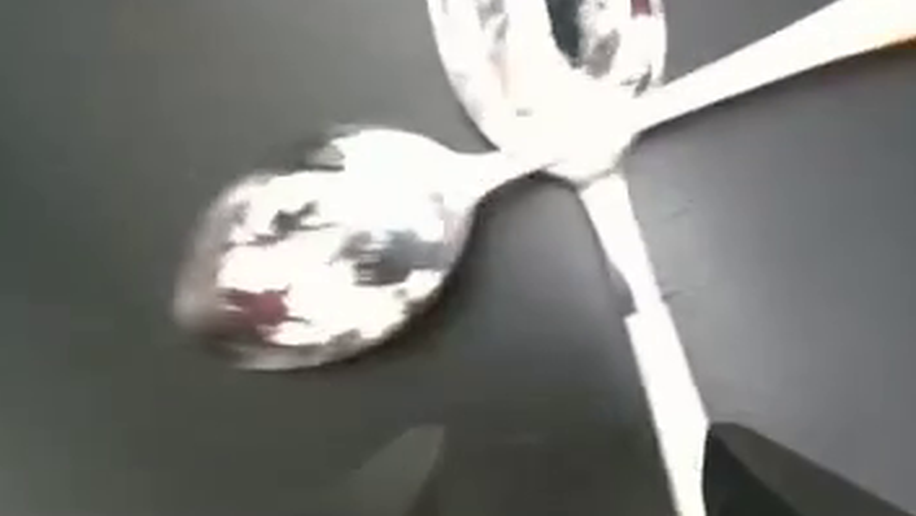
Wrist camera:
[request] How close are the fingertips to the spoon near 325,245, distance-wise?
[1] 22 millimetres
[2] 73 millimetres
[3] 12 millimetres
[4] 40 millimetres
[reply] [2]
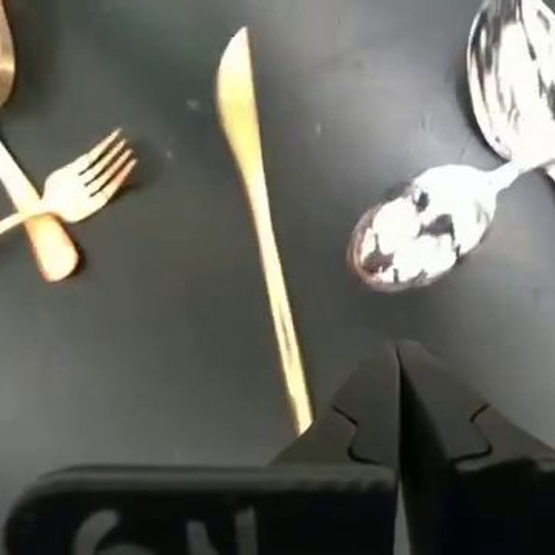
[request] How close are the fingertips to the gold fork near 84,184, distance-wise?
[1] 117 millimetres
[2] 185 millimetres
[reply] [2]
